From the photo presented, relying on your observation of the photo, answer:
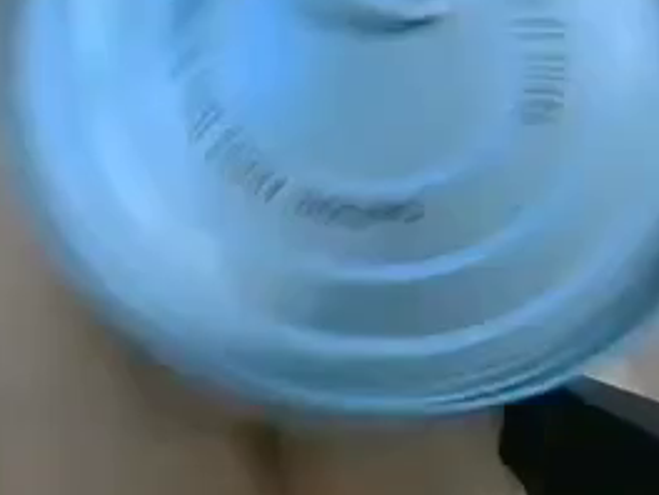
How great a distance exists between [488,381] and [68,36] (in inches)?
2.14

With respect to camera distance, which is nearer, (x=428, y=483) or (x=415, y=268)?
(x=415, y=268)

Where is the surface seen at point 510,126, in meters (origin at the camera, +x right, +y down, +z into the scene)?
(0.018, -0.013, 0.092)

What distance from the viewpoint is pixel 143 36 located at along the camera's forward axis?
0.084 metres

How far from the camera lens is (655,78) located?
0.308ft

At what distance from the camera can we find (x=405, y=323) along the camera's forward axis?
0.082 m

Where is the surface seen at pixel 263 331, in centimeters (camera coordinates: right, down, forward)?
(-0.7, 0.8, 7.9)

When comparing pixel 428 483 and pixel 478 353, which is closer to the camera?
pixel 478 353

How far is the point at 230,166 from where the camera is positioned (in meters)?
0.083

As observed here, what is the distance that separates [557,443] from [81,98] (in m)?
0.067

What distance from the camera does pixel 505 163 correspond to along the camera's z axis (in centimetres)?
9.1

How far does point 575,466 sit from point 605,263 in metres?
0.025

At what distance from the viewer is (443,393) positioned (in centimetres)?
8.1

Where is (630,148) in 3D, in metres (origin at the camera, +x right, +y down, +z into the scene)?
(0.031, -0.010, 0.094)

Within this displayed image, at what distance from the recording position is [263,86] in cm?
8.6

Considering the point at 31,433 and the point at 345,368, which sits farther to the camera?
the point at 31,433

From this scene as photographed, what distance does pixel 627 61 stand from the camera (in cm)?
9.4

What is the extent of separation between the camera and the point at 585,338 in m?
0.086

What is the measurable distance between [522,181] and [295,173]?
0.024m
